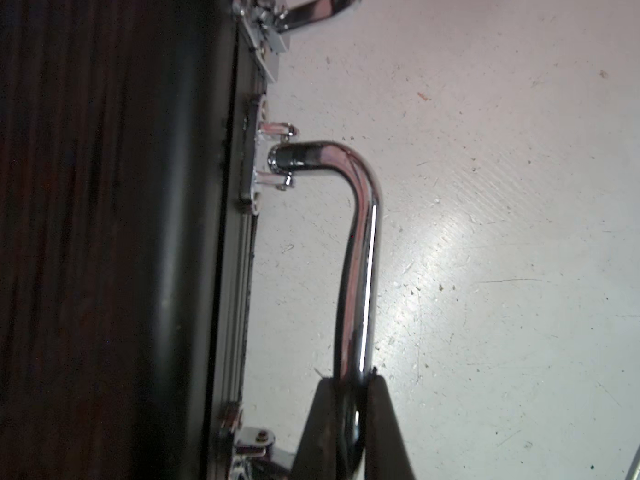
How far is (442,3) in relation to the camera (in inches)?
7.18

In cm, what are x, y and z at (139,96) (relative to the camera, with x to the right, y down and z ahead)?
(-3.8, -2.9, 6.7)

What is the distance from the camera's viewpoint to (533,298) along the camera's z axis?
0.21 metres

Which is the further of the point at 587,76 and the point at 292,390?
the point at 587,76

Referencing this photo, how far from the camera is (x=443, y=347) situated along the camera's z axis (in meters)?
0.20

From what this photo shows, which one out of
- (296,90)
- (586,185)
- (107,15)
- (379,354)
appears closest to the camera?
(107,15)

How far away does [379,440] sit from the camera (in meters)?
0.07

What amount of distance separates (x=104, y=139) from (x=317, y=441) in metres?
0.08

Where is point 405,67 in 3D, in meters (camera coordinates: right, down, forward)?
(0.053, -0.098, 0.181)

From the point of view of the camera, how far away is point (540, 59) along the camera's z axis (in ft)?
0.65

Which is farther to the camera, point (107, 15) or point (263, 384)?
point (263, 384)

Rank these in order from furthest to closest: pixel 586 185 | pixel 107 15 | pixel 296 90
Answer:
pixel 586 185
pixel 296 90
pixel 107 15

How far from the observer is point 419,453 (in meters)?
0.20

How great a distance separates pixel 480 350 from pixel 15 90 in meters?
0.24

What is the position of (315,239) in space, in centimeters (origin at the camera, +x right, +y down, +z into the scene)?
(-0.2, 0.0, 17.8)

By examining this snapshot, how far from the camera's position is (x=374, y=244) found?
9.8cm

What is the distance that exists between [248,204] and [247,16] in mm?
46

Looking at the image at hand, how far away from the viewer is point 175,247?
0.07 metres

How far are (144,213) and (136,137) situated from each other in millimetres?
15

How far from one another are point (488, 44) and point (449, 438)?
0.798 ft

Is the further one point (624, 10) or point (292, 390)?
point (624, 10)

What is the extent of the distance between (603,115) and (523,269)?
4.93 inches

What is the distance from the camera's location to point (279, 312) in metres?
0.18
